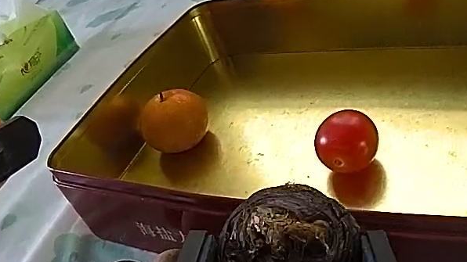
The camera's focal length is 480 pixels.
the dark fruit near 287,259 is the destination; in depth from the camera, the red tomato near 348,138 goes closer
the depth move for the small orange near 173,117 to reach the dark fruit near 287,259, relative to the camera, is closer
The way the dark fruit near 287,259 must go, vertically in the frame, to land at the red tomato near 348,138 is up.
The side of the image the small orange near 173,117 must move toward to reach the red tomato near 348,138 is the right.
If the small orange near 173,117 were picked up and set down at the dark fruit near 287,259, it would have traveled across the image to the right.
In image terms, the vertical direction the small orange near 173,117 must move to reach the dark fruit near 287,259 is down.
